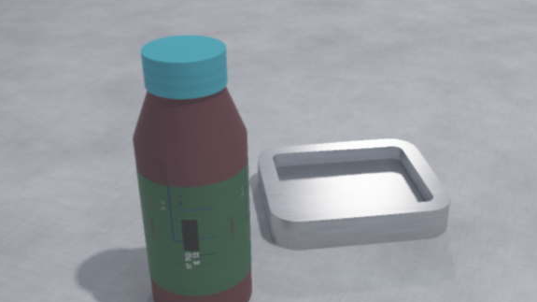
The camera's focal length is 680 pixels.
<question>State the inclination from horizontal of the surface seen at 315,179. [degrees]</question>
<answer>0 deg.</answer>
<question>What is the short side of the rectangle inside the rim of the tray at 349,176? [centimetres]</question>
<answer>6 cm.</answer>
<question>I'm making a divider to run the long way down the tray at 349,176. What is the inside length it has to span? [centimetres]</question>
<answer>7 cm.</answer>
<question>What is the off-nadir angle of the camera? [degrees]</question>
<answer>63 deg.</answer>
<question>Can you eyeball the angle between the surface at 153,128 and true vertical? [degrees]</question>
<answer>22 deg.</answer>
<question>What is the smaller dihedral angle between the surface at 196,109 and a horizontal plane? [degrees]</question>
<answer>68 deg.</answer>
